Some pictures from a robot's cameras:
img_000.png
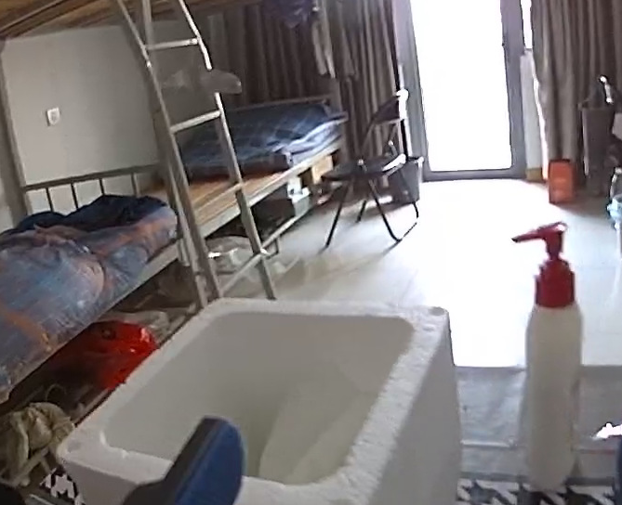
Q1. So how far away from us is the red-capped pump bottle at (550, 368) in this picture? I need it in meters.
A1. 0.34

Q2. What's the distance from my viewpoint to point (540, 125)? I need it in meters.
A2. 3.52

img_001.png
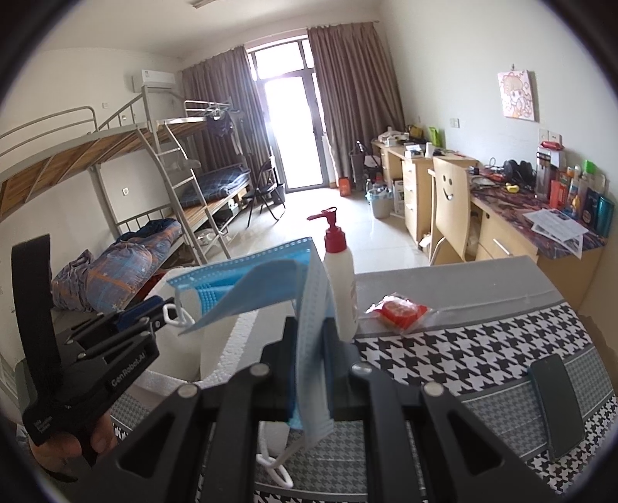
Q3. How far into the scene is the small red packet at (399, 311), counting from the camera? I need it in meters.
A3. 0.34

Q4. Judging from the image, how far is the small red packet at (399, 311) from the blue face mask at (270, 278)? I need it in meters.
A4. 0.29

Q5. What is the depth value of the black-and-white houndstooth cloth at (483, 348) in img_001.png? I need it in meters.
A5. 0.26

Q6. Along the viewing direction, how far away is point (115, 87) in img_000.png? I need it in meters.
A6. 3.17

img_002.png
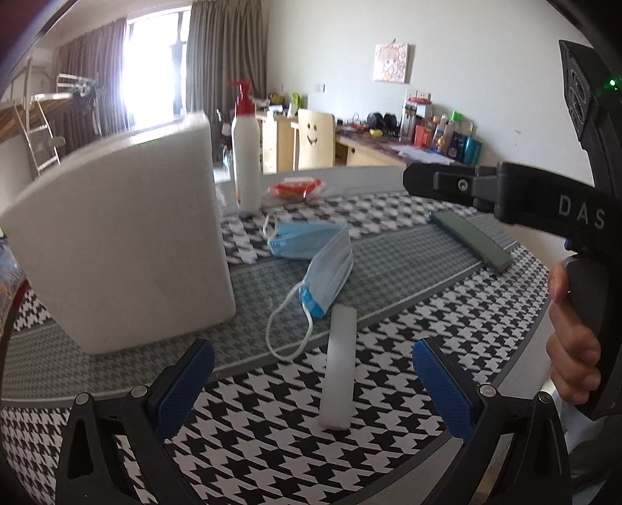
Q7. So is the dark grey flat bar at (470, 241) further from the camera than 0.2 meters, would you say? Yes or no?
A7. Yes

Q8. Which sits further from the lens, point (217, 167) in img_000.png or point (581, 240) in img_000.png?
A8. point (217, 167) in img_000.png

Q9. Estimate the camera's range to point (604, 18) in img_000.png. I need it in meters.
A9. 3.04

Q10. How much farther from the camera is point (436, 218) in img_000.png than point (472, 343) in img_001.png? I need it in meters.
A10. 3.00

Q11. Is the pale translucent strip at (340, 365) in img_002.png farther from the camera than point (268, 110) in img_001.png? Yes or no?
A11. No

